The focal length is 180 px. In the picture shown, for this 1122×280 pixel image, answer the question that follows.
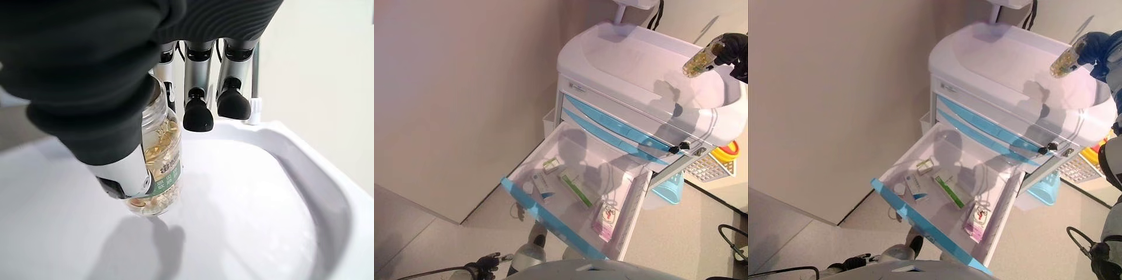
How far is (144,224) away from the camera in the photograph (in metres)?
0.22
